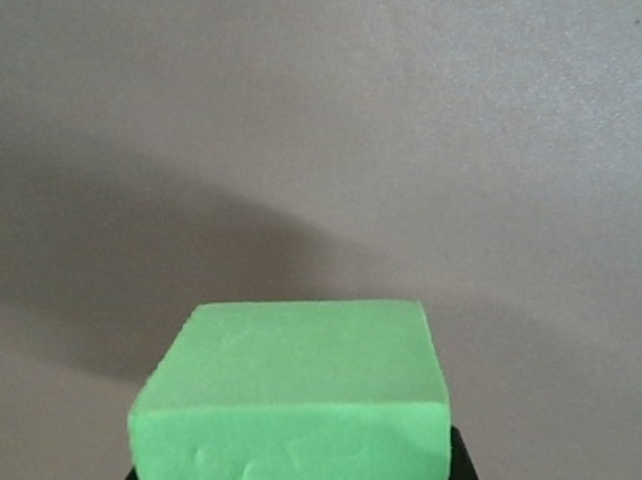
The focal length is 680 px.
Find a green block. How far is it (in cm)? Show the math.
Location: (289, 423)
Edges: (134, 461), (448, 461)
Size in the image = 448 - 134 = 314 px
Actual size ≈ 5.6 cm
Depth = focal length × actual size / size in the image = 680 × 5.6 / 314 = 12.1 cm
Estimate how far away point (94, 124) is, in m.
0.212
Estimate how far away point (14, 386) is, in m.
0.236
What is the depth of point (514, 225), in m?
0.231
